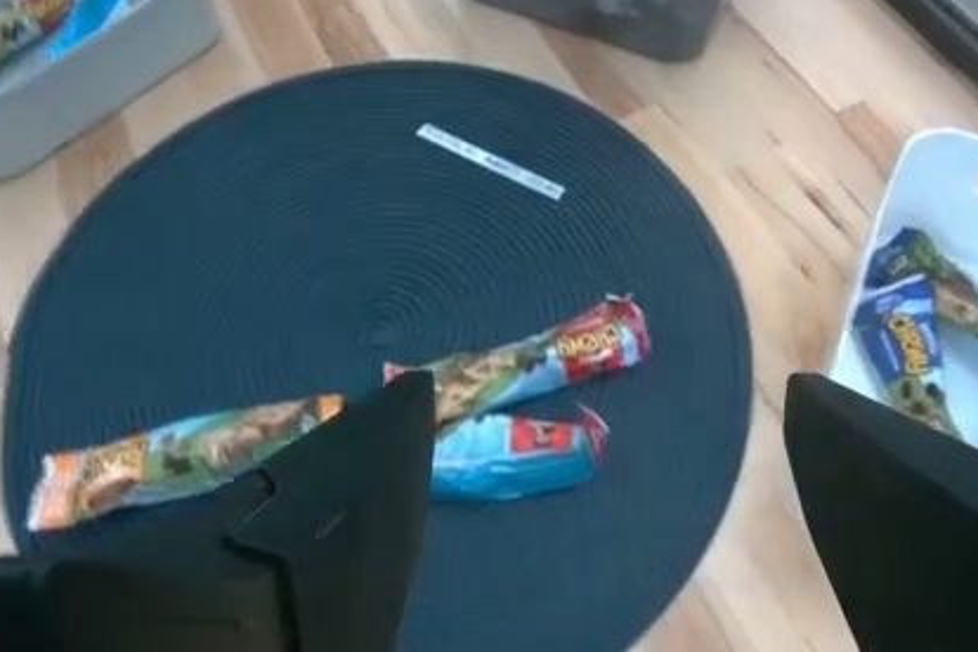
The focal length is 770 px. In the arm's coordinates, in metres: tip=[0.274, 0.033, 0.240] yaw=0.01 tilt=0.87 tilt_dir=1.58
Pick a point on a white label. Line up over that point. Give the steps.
White label: at (428, 133)
Where the gripper would land: (558, 601)
Error right in the image ≈ -0.077 m
Error up in the image ≈ 0.264 m
Image right, in the arm's axes = (cos(yaw), sin(yaw)) = (cos(0.01), sin(0.01)) = (1.000, 0.010)
Image up, in the arm's axes = (-sin(yaw), cos(yaw)) = (-0.010, 1.000)
Move = error right × image right + error up × image up = -0.077 × (1.000, 0.010) + 0.264 × (-0.010, 1.000) = (-0.080, 0.263) m
New position = tip + move = (0.274, 0.033) + (-0.080, 0.263) = (0.194, 0.296) m
Length of the move = √((-0.080)² + 0.263²) = 0.275 m
Lined up to begin with (within 0.02 m)? 0.275 ≥ 0.02, so no
